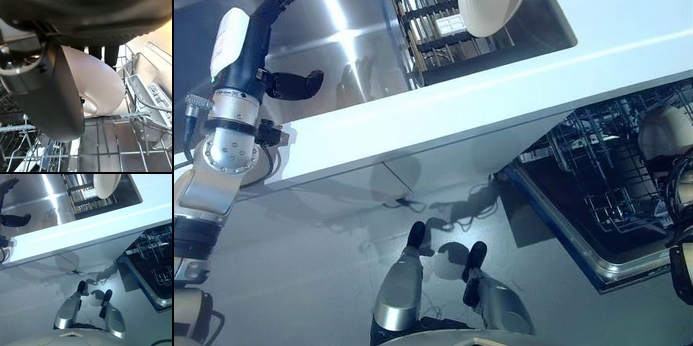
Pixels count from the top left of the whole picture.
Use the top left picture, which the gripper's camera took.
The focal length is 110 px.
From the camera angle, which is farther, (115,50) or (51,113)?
(115,50)

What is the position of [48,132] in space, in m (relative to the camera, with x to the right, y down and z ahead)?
(-0.025, 0.031, 0.073)

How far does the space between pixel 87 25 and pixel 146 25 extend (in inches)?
1.24

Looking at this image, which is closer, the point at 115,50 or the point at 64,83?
the point at 64,83

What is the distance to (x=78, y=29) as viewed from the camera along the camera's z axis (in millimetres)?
53

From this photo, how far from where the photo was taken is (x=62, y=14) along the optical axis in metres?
0.05

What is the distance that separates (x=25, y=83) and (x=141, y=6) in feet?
0.20

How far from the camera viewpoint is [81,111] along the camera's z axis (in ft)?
0.28

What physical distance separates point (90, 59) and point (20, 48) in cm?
6.2

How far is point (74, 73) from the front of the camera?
0.318 ft

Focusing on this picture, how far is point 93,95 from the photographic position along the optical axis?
0.12m

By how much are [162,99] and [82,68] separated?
249mm

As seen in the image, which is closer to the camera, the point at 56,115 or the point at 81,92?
the point at 56,115

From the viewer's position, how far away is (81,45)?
0.08 m

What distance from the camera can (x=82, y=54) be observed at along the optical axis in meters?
0.10

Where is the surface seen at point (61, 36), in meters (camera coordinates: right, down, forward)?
(-0.013, -0.026, 0.058)

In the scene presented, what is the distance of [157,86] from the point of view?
288 mm
